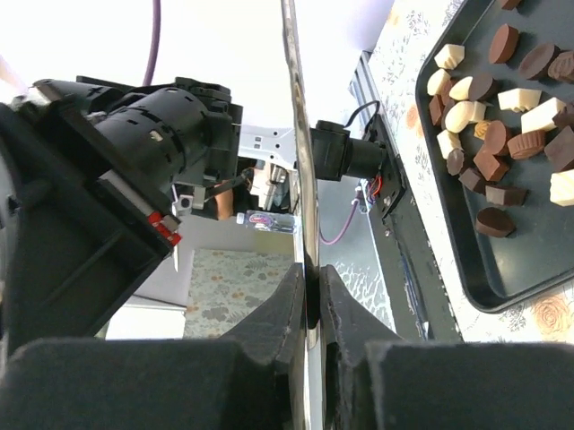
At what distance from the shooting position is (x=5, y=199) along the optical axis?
178 millimetres

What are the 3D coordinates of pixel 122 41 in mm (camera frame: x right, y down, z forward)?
(-322, -342, 790)

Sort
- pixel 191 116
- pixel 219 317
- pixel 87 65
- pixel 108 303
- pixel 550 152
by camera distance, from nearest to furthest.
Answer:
pixel 108 303 → pixel 191 116 → pixel 550 152 → pixel 87 65 → pixel 219 317

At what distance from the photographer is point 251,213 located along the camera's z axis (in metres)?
1.171

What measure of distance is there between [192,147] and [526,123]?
11.21 inches

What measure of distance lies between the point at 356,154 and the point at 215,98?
34.2cm

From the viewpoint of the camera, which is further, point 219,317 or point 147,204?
point 219,317

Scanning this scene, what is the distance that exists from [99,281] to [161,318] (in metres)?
2.522

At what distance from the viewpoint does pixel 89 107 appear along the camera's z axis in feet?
0.866

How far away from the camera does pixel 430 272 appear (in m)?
0.470

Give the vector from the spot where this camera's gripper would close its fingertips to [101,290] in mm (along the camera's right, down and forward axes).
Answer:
(-99, 16, 41)

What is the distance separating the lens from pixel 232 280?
2475 mm

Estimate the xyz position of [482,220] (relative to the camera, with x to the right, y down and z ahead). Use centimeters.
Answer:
(18.6, 0.5, 35.4)

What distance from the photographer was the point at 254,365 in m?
0.039

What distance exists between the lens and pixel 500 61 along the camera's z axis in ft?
1.241

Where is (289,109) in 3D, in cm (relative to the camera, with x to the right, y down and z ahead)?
(0.7, -24.9, 92.3)

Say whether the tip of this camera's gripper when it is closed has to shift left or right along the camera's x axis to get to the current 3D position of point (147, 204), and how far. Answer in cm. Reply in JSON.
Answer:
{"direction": "left", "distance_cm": 8.2}

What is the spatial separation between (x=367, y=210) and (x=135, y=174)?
0.525 m

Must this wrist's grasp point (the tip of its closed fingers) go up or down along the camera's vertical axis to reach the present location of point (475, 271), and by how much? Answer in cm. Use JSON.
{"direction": "down", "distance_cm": 3.7}

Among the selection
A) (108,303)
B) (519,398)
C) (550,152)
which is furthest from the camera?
(550,152)

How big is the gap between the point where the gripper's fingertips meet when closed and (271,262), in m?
2.503

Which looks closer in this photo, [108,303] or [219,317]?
[108,303]

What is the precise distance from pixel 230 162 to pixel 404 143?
341 mm

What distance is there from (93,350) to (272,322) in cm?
5.2

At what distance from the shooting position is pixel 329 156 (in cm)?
59.5

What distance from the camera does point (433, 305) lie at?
45.6 centimetres

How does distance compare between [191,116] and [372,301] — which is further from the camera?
[372,301]
